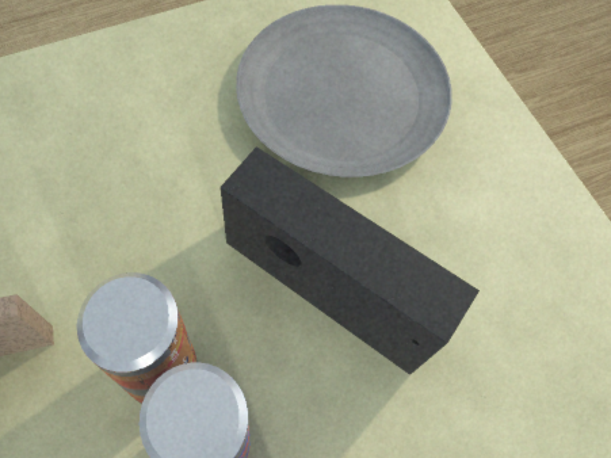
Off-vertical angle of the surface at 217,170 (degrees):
90
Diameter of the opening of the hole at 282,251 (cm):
3.1
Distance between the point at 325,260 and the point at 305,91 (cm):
21.6
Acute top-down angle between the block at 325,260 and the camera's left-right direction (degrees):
35
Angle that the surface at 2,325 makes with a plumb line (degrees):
1
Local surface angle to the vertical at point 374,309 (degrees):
0
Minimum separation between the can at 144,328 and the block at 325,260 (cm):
7.8
